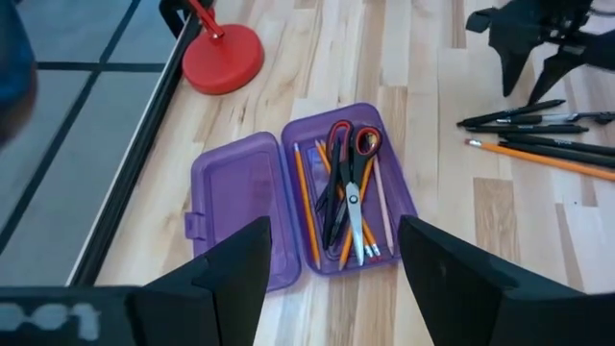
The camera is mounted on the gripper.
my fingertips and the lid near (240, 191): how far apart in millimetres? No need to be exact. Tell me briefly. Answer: The gap between the jaw tips and the lid near (240, 191) is about 355 millimeters.
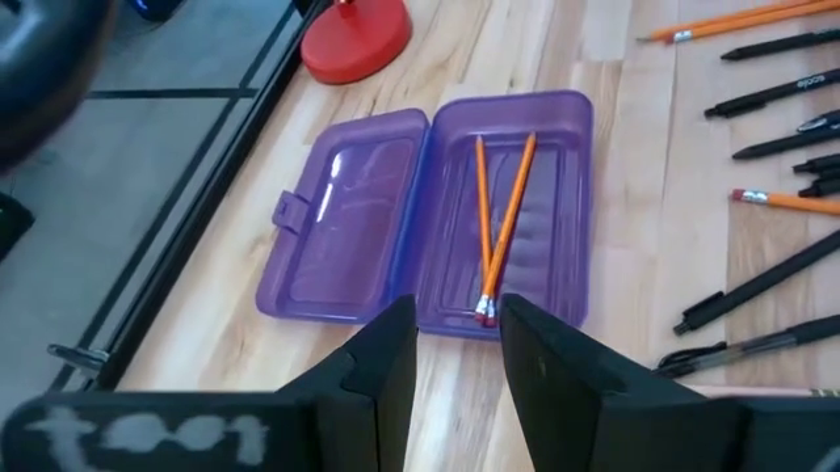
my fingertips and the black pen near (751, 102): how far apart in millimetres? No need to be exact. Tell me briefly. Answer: The gap between the jaw tips and the black pen near (751, 102) is about 363 millimeters.
